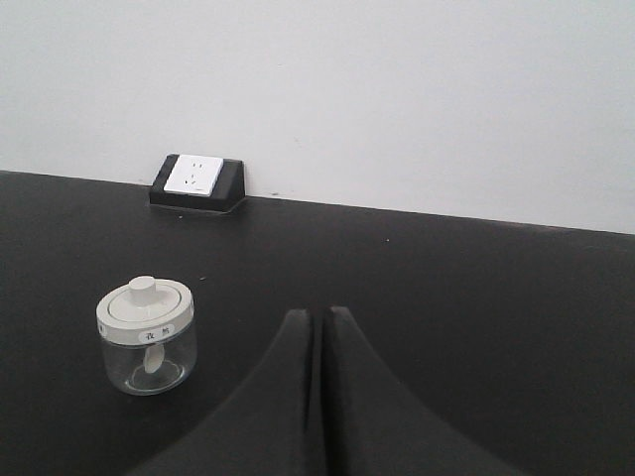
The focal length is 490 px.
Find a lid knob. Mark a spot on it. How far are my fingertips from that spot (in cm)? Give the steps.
Where the fingertips would meet: pixel (318, 342), depth ≈ 12.0 cm
Lid knob: pixel (144, 285), depth ≈ 42.5 cm
Forward = object depth - fingertip depth = 42.5 - 12.0 = 30.5 cm
Right of the fingertips ≈ -15.0 cm
Down from the fingertips ≈ 2.6 cm
Straight-line distance = sqrt(forward^2 + right^2 + down^2) = sqrt(30.5^2 + (-15.0)^2 + 2.6^2) = 34.1 cm
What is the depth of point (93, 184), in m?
0.947
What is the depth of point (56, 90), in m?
0.923
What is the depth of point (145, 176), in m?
0.952
